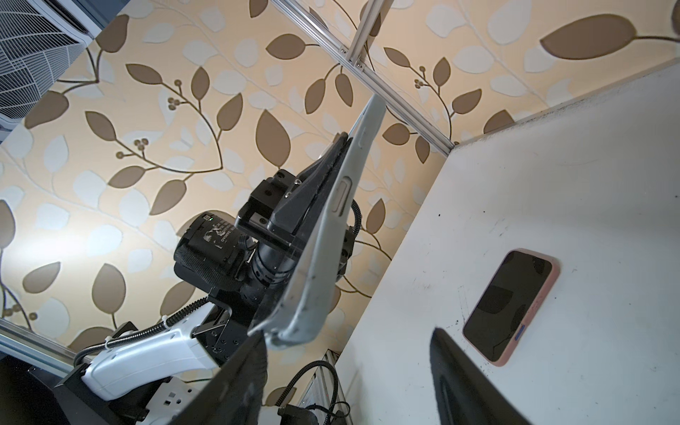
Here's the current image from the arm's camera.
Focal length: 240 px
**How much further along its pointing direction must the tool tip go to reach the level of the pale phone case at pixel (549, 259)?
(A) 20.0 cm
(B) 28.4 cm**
(A)

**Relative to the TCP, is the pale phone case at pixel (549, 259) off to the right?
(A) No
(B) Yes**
(B)

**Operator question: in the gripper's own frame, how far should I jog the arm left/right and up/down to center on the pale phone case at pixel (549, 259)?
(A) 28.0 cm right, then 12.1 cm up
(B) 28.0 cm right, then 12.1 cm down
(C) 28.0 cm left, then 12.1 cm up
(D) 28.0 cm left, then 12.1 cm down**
(B)

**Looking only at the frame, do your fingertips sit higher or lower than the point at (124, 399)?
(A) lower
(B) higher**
(B)

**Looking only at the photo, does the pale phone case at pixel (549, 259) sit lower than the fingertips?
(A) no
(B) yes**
(A)

